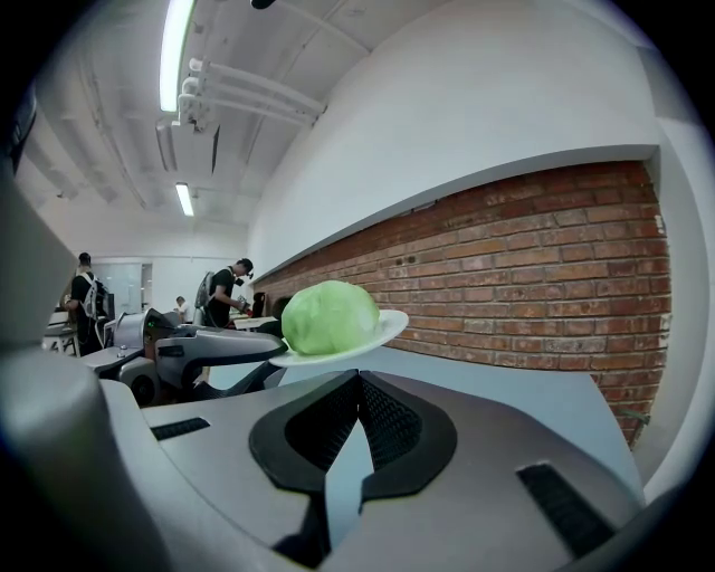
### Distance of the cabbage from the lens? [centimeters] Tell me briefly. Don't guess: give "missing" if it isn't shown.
It's roughly 13.7 cm from the lens.

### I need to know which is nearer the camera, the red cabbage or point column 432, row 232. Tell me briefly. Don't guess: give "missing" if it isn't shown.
missing

